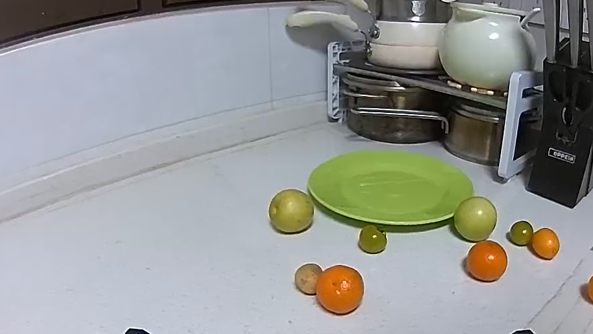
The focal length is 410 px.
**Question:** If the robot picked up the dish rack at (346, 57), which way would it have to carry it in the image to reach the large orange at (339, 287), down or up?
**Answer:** down

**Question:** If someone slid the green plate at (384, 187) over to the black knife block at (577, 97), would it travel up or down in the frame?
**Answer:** up

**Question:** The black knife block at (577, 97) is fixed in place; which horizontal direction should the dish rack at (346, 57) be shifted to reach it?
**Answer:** right

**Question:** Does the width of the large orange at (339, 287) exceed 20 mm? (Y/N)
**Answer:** Y

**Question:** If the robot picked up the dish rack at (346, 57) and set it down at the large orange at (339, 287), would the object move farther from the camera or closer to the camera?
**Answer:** closer

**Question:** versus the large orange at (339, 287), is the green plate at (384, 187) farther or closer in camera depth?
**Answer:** farther

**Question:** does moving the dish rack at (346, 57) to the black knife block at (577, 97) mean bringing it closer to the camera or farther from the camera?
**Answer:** closer

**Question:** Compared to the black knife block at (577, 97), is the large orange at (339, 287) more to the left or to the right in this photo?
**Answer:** left

